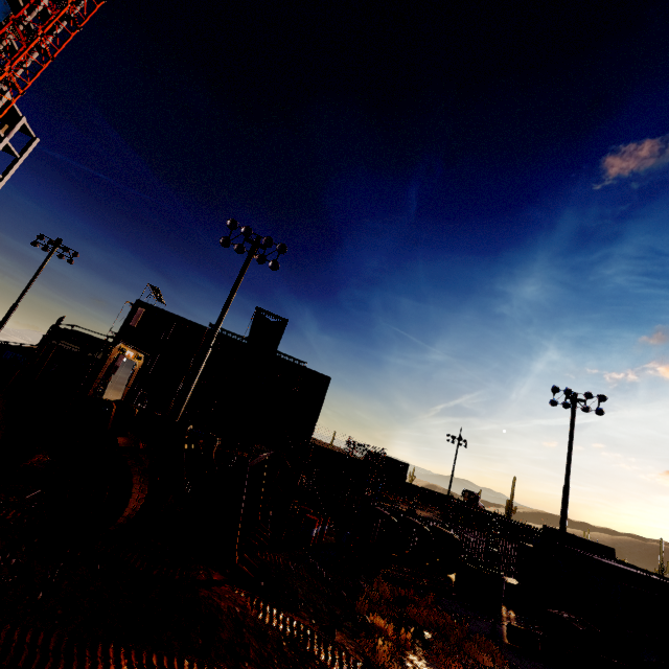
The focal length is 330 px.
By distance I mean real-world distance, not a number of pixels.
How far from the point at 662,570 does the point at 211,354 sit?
77368 millimetres

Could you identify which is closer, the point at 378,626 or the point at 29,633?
the point at 29,633

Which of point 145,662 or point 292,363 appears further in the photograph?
point 292,363

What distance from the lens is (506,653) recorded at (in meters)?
8.97

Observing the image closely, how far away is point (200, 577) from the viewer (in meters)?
7.17

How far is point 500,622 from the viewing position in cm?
1124

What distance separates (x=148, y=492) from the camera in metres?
9.59

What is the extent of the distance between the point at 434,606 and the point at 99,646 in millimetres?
9789

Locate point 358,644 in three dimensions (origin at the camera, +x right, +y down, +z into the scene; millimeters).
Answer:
(483, 6363, 6867)

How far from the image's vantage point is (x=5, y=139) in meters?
45.1

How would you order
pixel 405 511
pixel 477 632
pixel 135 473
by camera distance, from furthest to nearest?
1. pixel 405 511
2. pixel 477 632
3. pixel 135 473

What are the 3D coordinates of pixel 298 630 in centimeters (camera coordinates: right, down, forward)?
(-69, 564, 637)

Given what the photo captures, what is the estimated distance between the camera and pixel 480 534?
132 feet

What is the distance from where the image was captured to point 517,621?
12.0m

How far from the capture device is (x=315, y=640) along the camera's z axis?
6.30 meters

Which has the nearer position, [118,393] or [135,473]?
[135,473]

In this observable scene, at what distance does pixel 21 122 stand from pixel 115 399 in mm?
61106

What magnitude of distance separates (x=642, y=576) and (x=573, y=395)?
1100cm

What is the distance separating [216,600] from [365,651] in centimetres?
315

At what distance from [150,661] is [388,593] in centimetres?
755

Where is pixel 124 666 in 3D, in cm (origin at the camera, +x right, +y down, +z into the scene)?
(-277, 439, 443)

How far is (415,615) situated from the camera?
9375mm

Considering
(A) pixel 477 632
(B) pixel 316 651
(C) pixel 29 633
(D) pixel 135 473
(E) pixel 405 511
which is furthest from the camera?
(E) pixel 405 511
